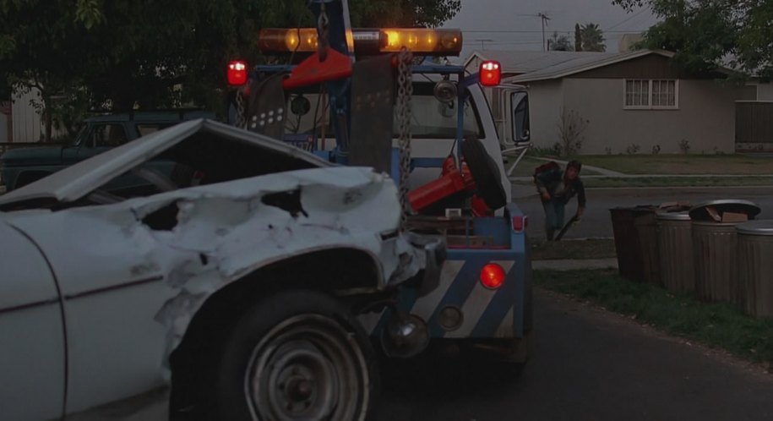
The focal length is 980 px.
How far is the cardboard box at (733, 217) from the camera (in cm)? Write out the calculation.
Endpoints: (722, 217), (748, 217)
Physical size ≈ 24.5 cm
Size in pixels = 748 − 722 = 26 px
Depth = focal length × physical size ÷ size in pixels = 980 × 24.5 ÷ 26 = 923.5 cm
